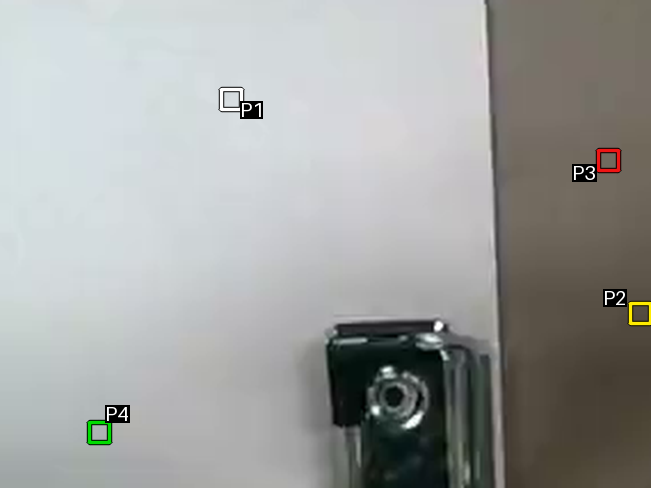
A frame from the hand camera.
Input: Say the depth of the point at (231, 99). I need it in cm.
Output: Maybe 16.2 cm.
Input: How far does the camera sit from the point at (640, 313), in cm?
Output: Roughly 15.0 cm from the viewpoint.
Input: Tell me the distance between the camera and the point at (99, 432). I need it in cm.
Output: The camera is 16.8 cm from the point at (99, 432).
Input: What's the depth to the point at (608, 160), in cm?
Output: That's 15.1 cm.
